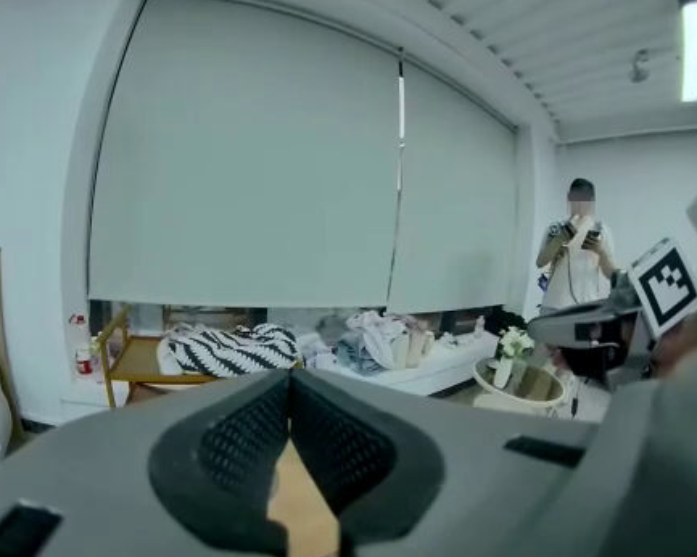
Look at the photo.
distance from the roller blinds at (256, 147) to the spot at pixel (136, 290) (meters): 0.940
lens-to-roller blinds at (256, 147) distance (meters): 1.037
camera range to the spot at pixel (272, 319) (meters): 1.459
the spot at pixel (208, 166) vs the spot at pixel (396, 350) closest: spot at pixel (208, 166)
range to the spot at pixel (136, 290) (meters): 0.879
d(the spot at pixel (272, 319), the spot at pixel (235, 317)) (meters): 0.246
